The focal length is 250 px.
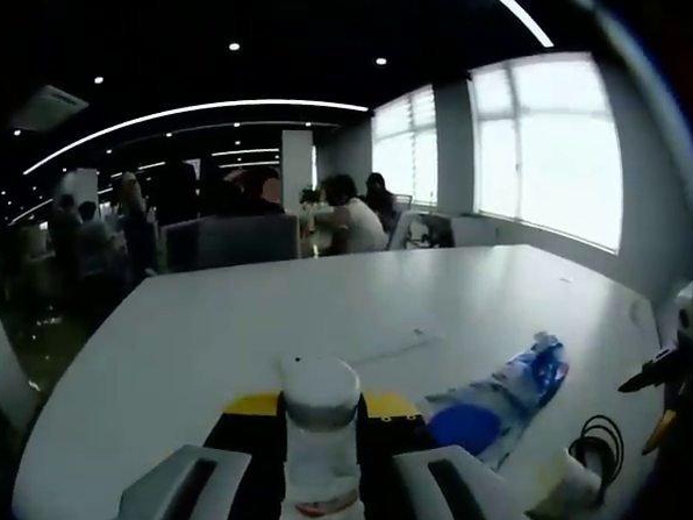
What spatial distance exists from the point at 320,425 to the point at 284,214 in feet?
3.389

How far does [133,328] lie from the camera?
394 millimetres

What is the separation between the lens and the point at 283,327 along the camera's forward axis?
0.458m

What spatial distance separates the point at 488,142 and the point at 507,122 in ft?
1.219

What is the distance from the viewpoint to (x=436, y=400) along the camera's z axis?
10.04 inches

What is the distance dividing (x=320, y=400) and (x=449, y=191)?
3.387m

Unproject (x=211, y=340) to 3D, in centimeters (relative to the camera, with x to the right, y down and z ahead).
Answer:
(-25.6, 15.0, 39.9)

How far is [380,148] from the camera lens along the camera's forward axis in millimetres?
4417

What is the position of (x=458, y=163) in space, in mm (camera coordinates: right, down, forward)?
(1456, -1261, 2787)

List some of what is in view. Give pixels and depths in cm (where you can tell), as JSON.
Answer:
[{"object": "clear water bottle", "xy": [319, 447]}, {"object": "pouch", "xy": [485, 410], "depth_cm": 22.9}]

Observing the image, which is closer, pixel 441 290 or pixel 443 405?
pixel 443 405

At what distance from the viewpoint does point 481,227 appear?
5.074 feet

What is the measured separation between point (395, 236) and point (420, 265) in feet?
2.598

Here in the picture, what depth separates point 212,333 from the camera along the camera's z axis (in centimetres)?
42.2

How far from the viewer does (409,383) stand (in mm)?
312

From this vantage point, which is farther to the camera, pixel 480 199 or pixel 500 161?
pixel 480 199

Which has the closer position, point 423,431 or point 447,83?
point 423,431

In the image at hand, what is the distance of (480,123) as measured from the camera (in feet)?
7.680
